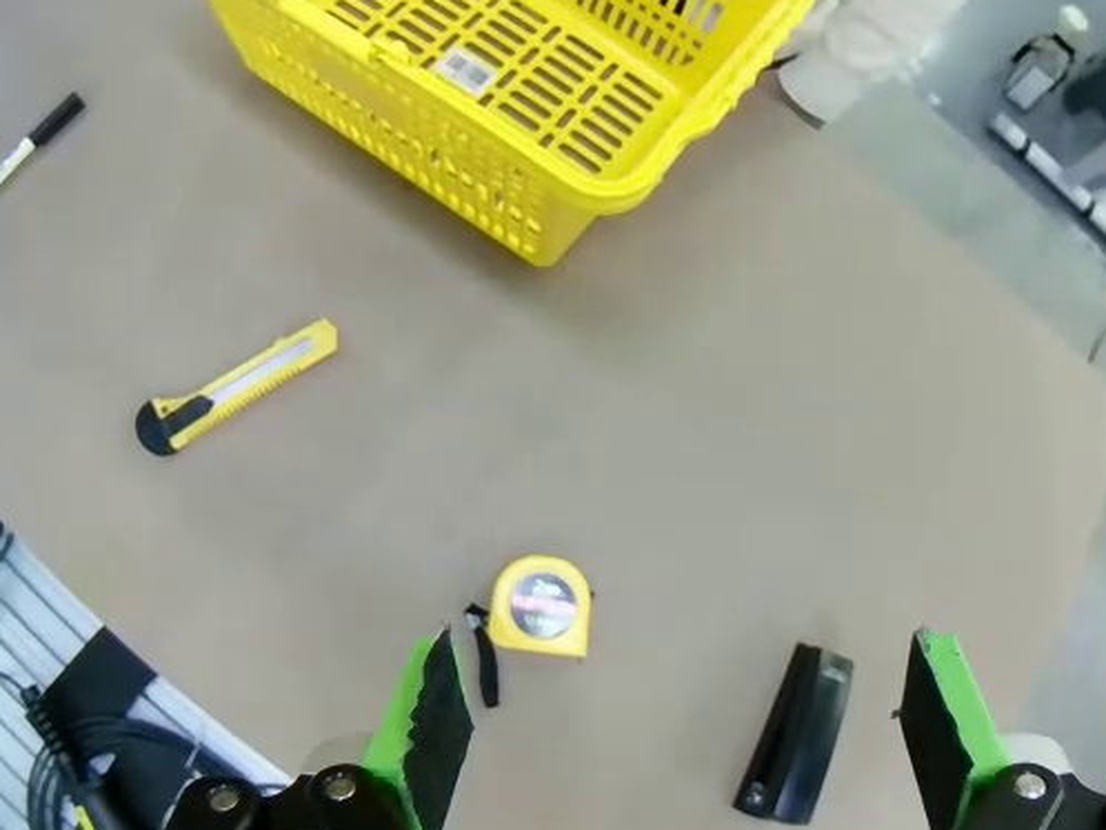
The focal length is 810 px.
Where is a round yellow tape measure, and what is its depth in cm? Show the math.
Pixel: (538, 593)
Opposite edges: (494, 598), (589, 610)
Size in the image = sqrt((589 - 494)^2 + (610 - 598)^2) = 96 px
True size: about 5.6 cm
Distance from the camera = focal length * true size / size in the image = 810 * 5.6 / 96 = 47.2 cm
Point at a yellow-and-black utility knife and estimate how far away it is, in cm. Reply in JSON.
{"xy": [169, 420], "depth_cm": 42.5}
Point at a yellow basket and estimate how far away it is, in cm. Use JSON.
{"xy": [525, 25], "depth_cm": 55.8}
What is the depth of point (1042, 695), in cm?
160.6
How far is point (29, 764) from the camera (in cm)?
45.9
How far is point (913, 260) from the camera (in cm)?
61.0
